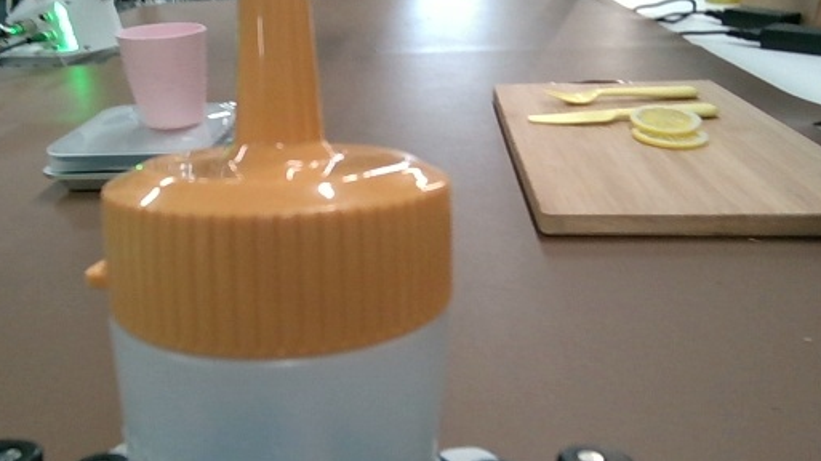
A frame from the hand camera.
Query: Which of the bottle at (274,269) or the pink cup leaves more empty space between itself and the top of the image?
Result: the bottle
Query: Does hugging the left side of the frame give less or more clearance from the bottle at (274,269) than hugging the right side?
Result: less
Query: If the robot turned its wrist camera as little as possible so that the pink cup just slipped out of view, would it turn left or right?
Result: right
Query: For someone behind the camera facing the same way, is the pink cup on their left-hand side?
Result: yes
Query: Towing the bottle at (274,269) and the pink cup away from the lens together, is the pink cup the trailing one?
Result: no
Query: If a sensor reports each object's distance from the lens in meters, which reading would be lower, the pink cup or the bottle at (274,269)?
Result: the bottle
